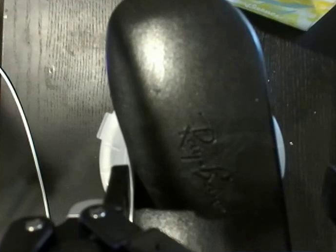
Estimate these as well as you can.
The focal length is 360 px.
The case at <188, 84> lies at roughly 5.7 in from the camera.
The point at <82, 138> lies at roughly 16.5 in from the camera.
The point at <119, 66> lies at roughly 5.8 in from the camera.
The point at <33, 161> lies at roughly 16.6 in from the camera.
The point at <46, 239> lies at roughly 3.9 in from the camera.
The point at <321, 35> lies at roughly 16.4 in from the camera.
